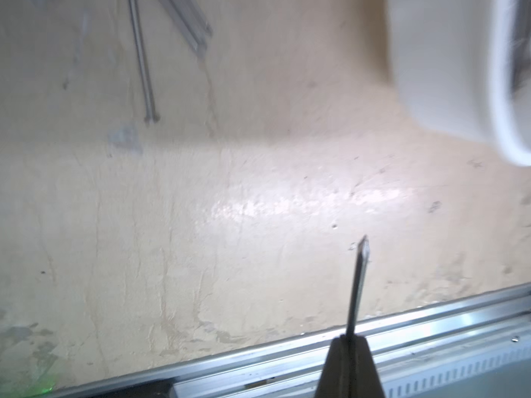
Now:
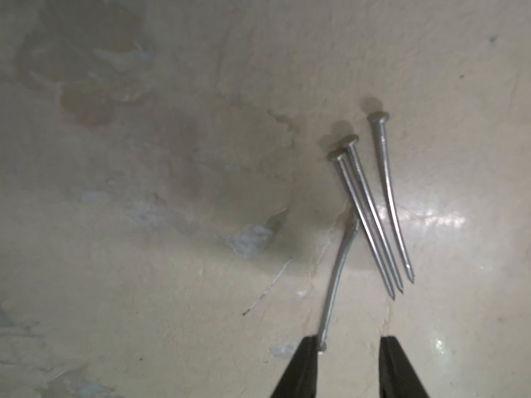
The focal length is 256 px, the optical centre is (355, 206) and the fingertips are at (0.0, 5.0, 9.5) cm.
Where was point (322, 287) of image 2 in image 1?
[130, 45]
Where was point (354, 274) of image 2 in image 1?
[155, 27]
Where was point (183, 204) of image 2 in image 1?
out of view
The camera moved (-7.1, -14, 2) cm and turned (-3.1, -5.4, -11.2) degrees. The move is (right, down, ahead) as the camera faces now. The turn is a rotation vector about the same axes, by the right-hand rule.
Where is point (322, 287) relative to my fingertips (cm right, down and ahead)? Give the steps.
Match in image 1: (130, 45)
Lens distortion: small
With the camera's turn undone = (130, 45) rotated by (3.1, 5.4, 11.2) degrees = (196, -1)
Parallax in y = -1 - 287 = -288 px
Pixels from centre = -1 - 206 = -207 px
Depth = (focal length × move down - pixels from centre × move ahead) / parallax = (256 × (-14) - (-207) × 2) / (-288) = (-3584 - (-414)) / (-288) = -3170 / (-288) = 11.0 cm
Right of the camera ≈ -1.4 cm
Down from the camera ≈ 3.3 cm
Offset = (right, down, depth) - fingertips = (-1.4, 3.3, 11.0) - (0.0, 5.0, 9.5) = (-1.4, -1.7, 1.5) cm
Would the fingertips close on that exact spot? no
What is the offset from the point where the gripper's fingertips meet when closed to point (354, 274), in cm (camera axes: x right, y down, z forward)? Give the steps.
Match in image 1: (155, 27)
Lens distortion: small
With the camera's turn undone = (155, 27) rotated by (3.1, 5.4, 11.2) degrees = (222, -16)
Parallax in y = -16 - 274 = -290 px
Pixels from centre = -16 - 206 = -222 px
Depth = (focal length × move down - pixels from centre × move ahead) / parallax = (256 × (-14) - (-222) × 2) / (-290) = (-3584 - (-444)) / (-290) = -3140 / (-290) = 10.8 cm
Right of the camera ≈ 0.0 cm
Down from the camera ≈ 2.7 cm
Offset = (right, down, depth) - fingertips = (0.0, 2.7, 10.8) - (0.0, 5.0, 9.5) = (0.0, -2.3, 1.3) cm
Would the fingertips close on that exact spot? no
